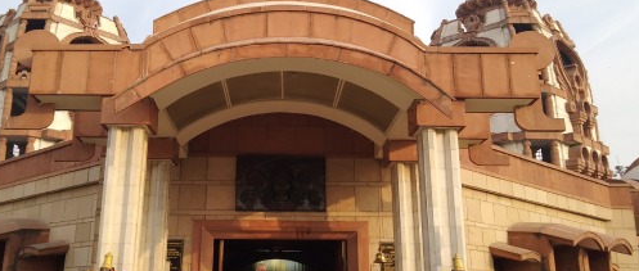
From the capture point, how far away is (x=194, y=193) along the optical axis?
1407cm

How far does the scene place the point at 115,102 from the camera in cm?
1044

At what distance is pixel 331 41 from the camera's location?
1072 cm

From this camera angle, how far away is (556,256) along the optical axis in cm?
1582

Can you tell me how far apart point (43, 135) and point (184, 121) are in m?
29.0

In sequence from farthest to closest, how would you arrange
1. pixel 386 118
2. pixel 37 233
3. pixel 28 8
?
pixel 28 8 > pixel 37 233 > pixel 386 118

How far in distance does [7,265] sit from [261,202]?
6.56 metres

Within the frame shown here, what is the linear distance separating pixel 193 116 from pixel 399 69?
4.71 metres

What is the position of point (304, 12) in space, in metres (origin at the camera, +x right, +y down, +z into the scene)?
(-0.29, -2.27, 11.04)

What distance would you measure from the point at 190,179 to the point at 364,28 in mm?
5743

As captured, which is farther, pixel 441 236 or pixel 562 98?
pixel 562 98

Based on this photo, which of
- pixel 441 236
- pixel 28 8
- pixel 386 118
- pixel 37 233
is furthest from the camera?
pixel 28 8

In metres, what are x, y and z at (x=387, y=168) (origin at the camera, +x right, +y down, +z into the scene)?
(1.63, 0.80, 14.66)

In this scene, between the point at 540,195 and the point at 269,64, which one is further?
the point at 540,195

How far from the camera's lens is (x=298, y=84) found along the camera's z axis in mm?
12365

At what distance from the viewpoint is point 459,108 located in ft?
36.2

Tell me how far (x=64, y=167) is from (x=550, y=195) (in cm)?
1372

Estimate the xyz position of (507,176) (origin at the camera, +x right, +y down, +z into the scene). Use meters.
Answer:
(5.13, 1.12, 16.94)

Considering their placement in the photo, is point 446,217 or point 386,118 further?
point 386,118

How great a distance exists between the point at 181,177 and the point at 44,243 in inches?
170

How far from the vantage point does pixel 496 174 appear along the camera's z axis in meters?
16.7

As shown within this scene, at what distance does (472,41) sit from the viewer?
41.5 metres

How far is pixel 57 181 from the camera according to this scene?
15.8 meters
